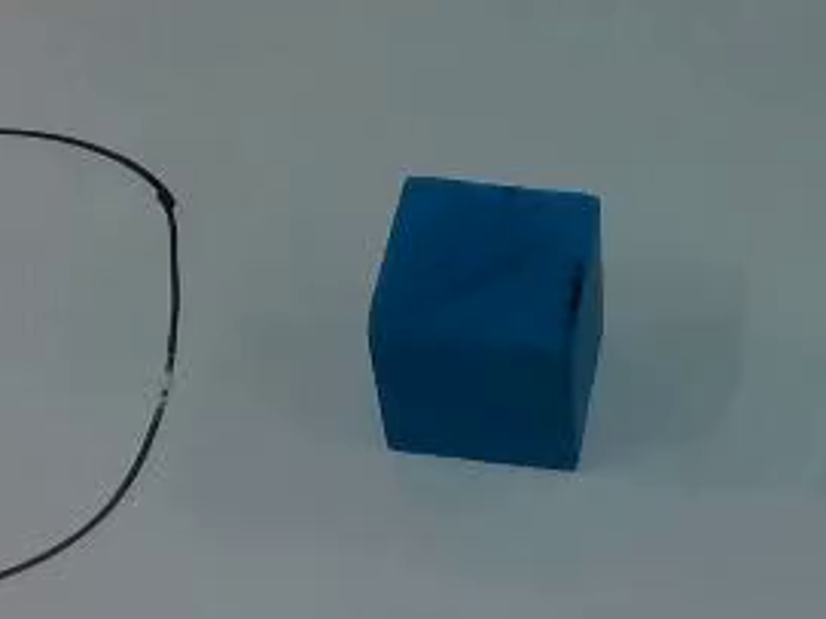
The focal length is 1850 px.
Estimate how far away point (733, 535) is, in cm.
45.2
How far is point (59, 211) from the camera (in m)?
0.53
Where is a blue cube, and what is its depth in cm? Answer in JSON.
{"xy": [486, 315], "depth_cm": 42.9}
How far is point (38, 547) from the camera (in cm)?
45.7
